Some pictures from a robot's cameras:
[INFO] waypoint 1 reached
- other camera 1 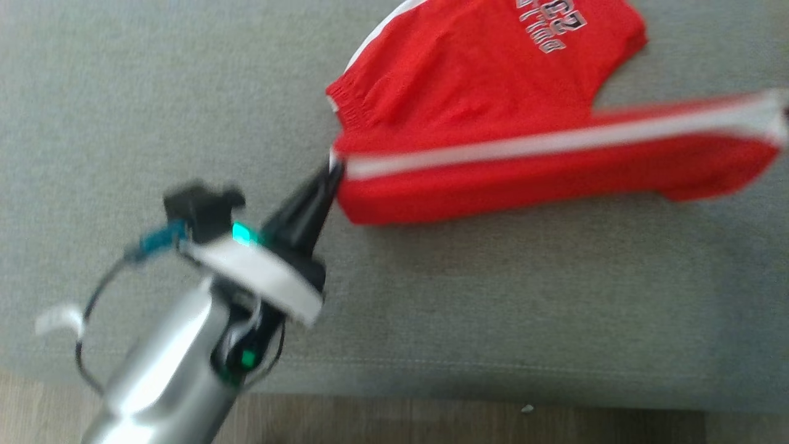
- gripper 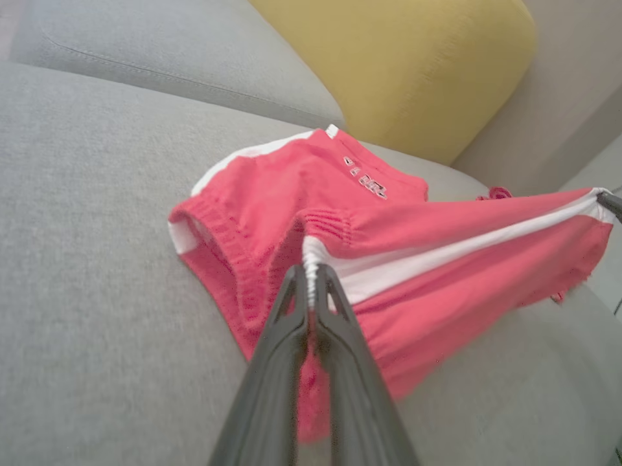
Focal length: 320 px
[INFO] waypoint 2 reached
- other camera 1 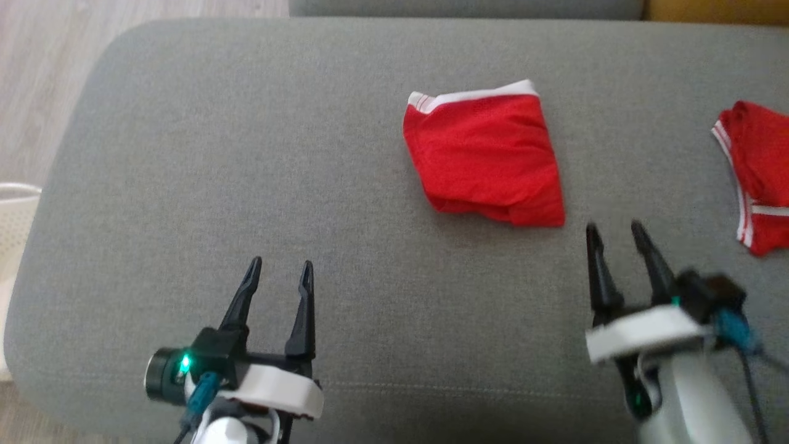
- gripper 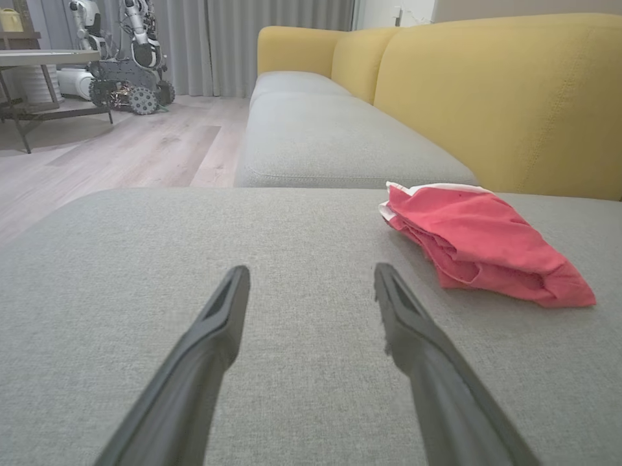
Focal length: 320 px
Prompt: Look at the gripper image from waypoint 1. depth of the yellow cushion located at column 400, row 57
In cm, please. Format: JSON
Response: {"estimate_cm": 64.0}

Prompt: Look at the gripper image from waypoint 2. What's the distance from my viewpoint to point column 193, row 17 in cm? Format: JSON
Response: {"estimate_cm": 305.8}

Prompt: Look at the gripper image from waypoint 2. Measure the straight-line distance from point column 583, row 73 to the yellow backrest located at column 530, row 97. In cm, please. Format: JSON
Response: {"estimate_cm": 9.2}

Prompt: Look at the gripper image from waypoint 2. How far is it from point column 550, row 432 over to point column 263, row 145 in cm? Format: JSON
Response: {"estimate_cm": 72.0}

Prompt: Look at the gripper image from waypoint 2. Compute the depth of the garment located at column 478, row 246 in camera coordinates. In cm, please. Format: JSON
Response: {"estimate_cm": 26.2}

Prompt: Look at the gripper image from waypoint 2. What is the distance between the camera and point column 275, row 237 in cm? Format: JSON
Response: {"estimate_cm": 34.7}

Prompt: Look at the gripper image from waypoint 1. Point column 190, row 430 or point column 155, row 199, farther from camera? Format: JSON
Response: {"estimate": "point column 155, row 199"}

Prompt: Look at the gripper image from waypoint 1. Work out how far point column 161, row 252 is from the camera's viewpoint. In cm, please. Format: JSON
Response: {"estimate_cm": 18.0}

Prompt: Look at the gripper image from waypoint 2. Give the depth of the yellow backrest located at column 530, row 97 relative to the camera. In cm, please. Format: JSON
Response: {"estimate_cm": 64.9}

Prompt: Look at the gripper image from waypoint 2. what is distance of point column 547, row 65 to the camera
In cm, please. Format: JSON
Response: {"estimate_cm": 61.8}

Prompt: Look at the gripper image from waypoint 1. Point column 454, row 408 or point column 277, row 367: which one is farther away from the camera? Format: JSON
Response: {"estimate": "point column 454, row 408"}

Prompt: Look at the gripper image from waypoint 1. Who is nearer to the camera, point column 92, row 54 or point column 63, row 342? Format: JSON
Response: {"estimate": "point column 63, row 342"}

